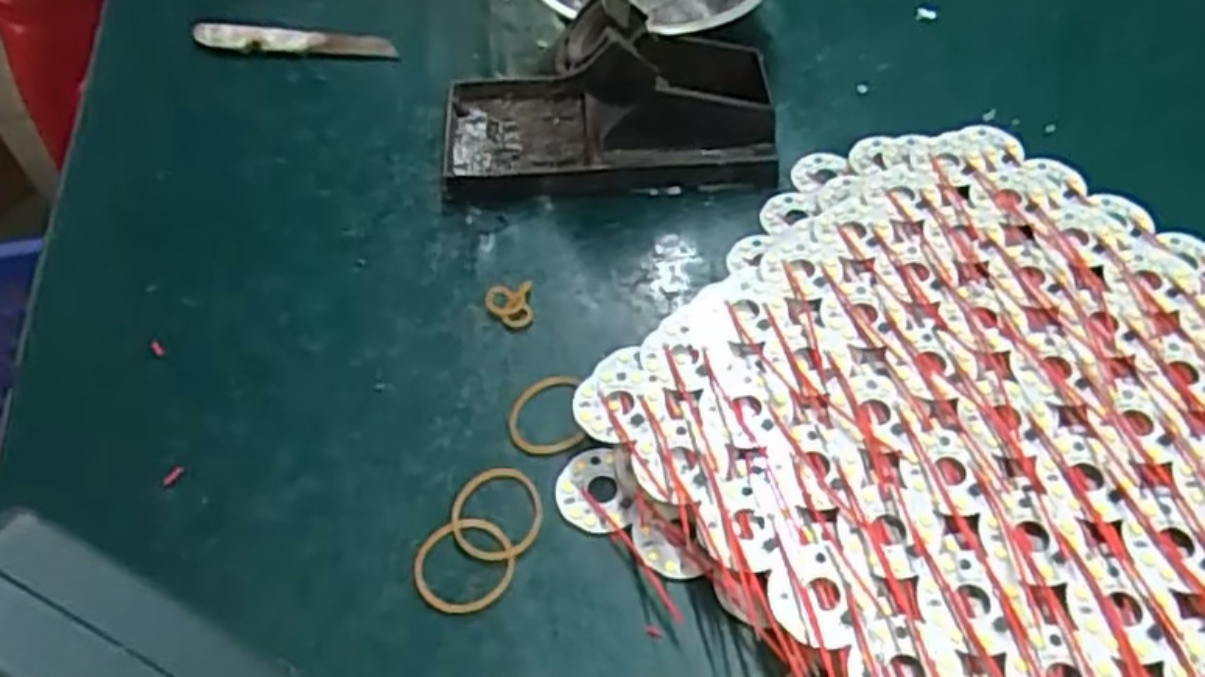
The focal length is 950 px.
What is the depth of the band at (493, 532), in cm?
31.9
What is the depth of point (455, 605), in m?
0.31
